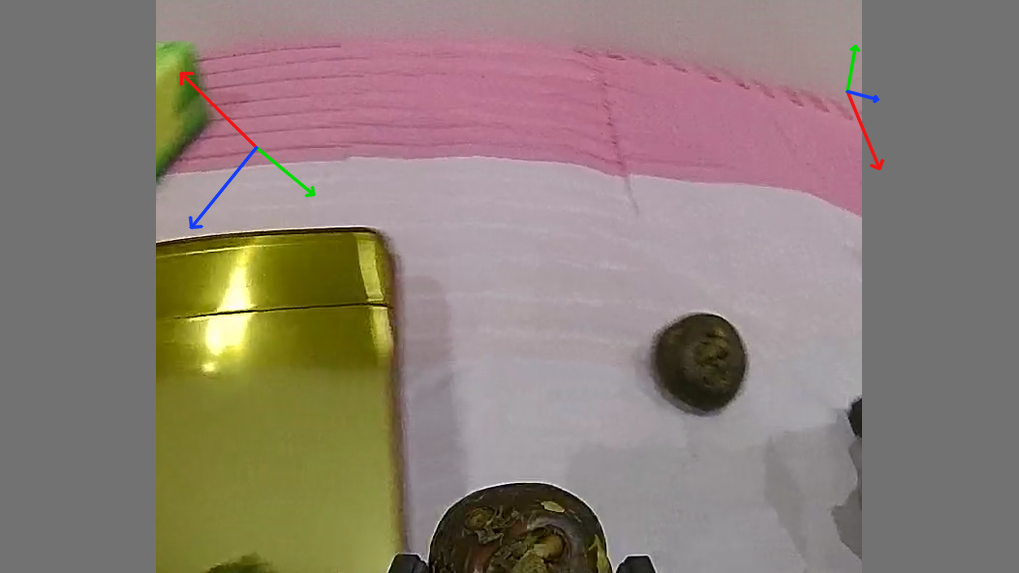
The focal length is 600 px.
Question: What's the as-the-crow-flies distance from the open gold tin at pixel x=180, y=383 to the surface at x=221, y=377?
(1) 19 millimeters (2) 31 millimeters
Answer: (1) 19 millimeters

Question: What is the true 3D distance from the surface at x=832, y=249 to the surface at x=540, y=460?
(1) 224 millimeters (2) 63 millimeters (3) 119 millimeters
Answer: (1) 224 millimeters

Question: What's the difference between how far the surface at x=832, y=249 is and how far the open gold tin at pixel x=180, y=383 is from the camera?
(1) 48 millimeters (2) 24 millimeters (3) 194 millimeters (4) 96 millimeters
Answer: (4) 96 millimeters

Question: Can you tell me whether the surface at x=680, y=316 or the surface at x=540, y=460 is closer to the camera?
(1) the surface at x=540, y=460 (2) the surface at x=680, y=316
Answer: (1) the surface at x=540, y=460

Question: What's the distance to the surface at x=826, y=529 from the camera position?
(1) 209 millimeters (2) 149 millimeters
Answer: (1) 209 millimeters

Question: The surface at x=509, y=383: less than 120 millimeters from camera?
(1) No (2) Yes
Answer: (1) No

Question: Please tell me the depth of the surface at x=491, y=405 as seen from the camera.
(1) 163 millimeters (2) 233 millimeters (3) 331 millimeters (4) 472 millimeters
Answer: (2) 233 millimeters

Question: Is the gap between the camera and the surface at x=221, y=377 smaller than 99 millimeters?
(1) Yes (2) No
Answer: (2) No

